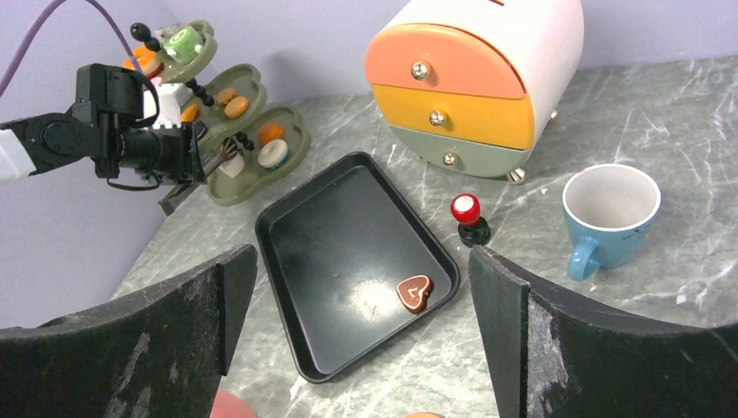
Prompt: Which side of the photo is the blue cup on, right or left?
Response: right

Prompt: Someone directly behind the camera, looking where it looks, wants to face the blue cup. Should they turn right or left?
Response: right

